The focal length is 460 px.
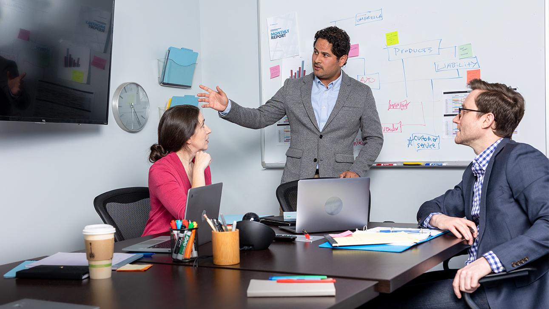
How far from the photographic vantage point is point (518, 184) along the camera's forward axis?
1.53 metres

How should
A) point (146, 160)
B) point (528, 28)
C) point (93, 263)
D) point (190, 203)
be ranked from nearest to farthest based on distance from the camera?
point (93, 263), point (190, 203), point (528, 28), point (146, 160)

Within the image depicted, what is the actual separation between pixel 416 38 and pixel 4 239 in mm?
2799

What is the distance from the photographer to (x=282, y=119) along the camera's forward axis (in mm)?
3664

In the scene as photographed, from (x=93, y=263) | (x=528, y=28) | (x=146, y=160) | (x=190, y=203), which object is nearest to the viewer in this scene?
(x=93, y=263)

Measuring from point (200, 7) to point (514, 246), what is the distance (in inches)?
134

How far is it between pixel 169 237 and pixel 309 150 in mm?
1497

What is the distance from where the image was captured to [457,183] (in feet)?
9.86

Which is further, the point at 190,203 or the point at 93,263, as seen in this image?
the point at 190,203

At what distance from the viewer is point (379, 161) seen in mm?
3250

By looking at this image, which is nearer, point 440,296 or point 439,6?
point 440,296

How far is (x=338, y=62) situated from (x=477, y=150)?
1.41 metres

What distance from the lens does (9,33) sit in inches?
86.7

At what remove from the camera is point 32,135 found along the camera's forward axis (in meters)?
2.64

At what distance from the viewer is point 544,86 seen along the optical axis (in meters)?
2.73

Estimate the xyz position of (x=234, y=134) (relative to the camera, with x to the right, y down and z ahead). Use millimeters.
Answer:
(-349, -175, 3969)

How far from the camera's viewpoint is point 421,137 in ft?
10.2

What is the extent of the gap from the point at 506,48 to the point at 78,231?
292cm

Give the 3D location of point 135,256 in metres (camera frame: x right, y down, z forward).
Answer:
(-0.42, 0.31, 1.39)

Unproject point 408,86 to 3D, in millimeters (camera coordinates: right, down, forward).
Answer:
(913, -464, 3137)

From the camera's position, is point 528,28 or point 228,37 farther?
point 228,37

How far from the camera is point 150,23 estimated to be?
353 cm

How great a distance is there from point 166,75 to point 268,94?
0.82 metres
